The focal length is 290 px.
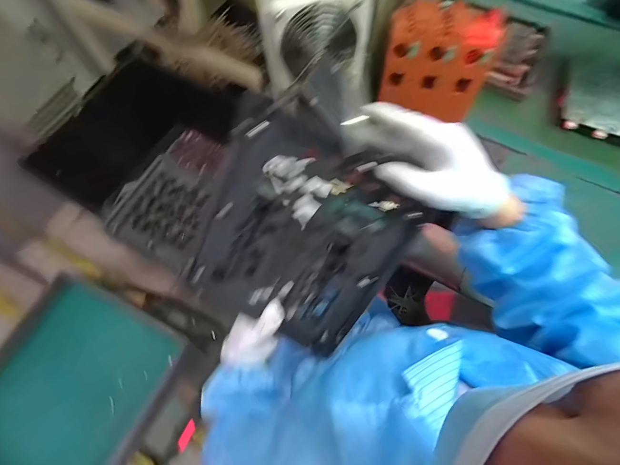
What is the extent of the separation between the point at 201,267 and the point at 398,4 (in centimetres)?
47.9

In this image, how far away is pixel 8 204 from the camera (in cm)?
136.8

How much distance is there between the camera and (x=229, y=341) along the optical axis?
15.84 inches

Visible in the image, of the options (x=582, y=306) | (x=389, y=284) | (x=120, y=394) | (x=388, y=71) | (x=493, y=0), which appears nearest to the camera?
(x=582, y=306)

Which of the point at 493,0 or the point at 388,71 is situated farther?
the point at 493,0

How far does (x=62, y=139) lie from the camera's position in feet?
2.684

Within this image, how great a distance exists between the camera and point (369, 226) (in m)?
0.333

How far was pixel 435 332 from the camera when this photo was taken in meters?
0.310

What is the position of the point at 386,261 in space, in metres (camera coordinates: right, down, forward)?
(0.092, 0.034, 0.342)

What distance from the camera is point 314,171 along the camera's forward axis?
314 millimetres

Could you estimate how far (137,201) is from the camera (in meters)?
0.702

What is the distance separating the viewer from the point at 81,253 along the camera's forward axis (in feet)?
4.125

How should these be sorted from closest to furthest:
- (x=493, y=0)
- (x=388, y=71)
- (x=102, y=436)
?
(x=388, y=71), (x=102, y=436), (x=493, y=0)

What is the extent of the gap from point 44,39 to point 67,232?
3.027 feet

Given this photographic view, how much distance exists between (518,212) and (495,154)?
14.29 inches

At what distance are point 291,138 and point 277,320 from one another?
0.228 meters

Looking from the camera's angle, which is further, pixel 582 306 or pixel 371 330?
pixel 371 330

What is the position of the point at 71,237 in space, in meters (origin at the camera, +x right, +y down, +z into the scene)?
(-1.028, 0.024, 1.235)

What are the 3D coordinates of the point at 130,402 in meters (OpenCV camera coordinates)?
(-0.422, 0.401, 0.676)

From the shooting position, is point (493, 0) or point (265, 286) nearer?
point (265, 286)

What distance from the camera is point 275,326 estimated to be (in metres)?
0.377

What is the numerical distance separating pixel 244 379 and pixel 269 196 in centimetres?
24.5

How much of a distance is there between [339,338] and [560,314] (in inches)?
9.64
